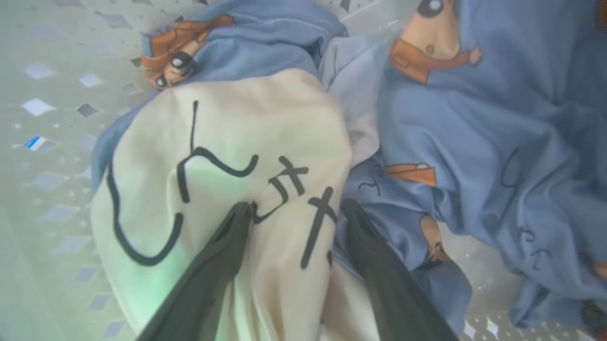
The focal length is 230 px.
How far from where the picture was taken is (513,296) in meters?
0.129
